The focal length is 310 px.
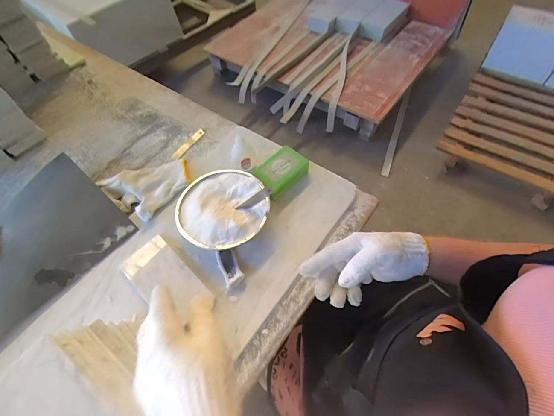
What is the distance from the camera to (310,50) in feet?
8.088

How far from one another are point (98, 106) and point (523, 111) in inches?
89.91

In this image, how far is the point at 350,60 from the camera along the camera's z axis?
2046 millimetres

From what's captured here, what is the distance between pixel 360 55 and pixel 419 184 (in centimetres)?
99.9

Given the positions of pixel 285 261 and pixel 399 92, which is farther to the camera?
pixel 399 92

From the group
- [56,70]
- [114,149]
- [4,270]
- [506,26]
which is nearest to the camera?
[4,270]

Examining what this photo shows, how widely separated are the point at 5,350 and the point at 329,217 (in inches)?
20.03

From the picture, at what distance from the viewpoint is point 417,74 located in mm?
1978

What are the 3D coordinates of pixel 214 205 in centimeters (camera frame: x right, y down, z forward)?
(-9.9, -0.4, 49.4)

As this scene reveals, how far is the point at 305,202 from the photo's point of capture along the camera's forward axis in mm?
547

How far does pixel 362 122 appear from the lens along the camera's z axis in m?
1.779

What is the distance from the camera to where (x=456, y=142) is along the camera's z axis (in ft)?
5.389

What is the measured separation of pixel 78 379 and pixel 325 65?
2.701 metres

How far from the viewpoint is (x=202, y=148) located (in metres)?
0.626

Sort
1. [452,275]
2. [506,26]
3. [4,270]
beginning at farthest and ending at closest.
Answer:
[506,26] → [4,270] → [452,275]

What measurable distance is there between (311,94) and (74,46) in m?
1.356

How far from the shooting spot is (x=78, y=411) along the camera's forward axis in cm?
29.3

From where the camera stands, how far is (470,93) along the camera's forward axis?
1.868 meters

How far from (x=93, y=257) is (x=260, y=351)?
11.95 inches

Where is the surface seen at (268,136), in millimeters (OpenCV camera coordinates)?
(-60, -493, 2148)

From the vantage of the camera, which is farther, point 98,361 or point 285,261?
point 285,261

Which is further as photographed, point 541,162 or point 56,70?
point 541,162

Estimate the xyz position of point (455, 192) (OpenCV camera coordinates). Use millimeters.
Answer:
(975, -83, 1701)
